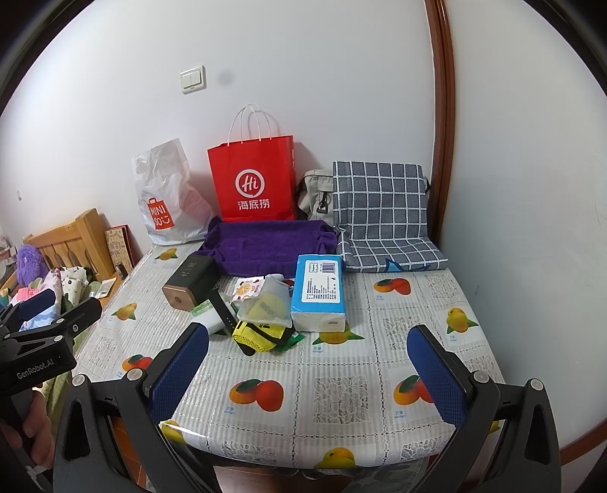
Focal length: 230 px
Question: Give the depth of the surface at 128,288 relative to the camera. Reply in plain English.
Answer: About 0.502 m.

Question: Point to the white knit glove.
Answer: I can't find the white knit glove in this picture.

Question: Where in the image do you see a blue tissue pack, and how far from the camera (in metres)?
Answer: 320,290, 0.403 m

